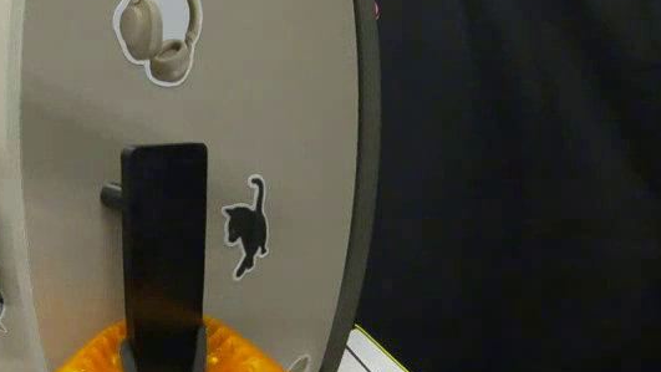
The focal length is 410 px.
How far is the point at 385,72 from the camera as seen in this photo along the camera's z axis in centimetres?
35.4

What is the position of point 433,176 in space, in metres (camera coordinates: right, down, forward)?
(0.107, -0.008, 0.398)

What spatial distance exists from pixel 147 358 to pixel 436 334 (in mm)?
422

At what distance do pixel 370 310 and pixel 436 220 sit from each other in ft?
0.390

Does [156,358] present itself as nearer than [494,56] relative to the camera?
Yes

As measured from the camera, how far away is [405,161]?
0.377 meters

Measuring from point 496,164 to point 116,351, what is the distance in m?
0.403

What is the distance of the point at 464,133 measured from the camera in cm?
41.2

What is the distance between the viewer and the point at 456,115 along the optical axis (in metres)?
0.403

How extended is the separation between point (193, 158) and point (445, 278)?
398 mm

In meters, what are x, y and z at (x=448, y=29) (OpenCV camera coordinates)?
(0.142, -0.176, 0.388)

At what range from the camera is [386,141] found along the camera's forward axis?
1.192 feet

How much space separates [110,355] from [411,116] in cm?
34.0

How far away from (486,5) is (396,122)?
0.197 m

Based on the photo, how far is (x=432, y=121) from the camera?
38.8 centimetres

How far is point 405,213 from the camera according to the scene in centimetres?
38.7

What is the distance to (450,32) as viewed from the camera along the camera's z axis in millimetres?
390

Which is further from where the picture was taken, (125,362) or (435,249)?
(435,249)

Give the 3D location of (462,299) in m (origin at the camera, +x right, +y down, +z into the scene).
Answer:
(0.163, 0.145, 0.429)

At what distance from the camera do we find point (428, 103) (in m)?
0.383
